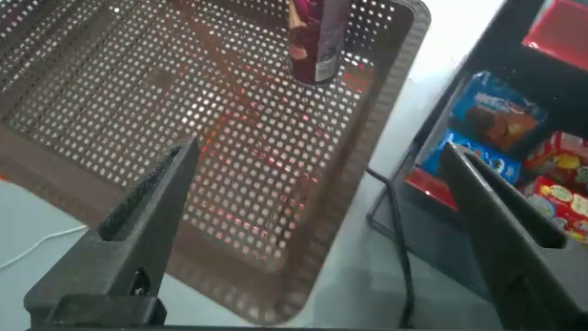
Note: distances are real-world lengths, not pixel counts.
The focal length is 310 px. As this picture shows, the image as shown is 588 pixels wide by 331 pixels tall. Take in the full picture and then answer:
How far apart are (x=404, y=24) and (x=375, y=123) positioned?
0.469 feet

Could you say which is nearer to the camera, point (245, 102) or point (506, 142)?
point (245, 102)

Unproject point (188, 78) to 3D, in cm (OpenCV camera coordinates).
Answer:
(-13.8, -11.3, 40.5)

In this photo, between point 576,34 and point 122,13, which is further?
point 122,13

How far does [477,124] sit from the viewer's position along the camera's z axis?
599 millimetres

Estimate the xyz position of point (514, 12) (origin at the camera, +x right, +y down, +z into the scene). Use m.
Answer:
(0.412, -0.285, 0.577)

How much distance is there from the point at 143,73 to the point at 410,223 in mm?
808

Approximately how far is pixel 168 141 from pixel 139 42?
0.164 meters

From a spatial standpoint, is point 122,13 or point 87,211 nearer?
point 87,211

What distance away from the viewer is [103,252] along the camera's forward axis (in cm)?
7.5

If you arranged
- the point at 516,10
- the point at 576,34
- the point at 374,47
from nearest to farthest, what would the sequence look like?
the point at 576,34 < the point at 374,47 < the point at 516,10

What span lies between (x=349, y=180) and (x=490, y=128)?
0.471 metres

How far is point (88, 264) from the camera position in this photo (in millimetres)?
72

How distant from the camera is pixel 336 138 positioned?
0.363 metres

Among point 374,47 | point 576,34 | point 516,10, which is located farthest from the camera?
point 516,10

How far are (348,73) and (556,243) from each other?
338 millimetres

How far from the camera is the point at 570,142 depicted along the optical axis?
1.698 feet

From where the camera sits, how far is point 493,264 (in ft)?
0.308

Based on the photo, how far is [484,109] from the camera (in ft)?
1.901

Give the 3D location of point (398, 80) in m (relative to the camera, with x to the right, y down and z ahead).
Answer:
(0.101, -0.081, 0.299)

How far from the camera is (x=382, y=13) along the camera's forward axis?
351mm

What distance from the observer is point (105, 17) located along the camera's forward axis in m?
0.445

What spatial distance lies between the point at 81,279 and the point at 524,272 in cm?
10.8
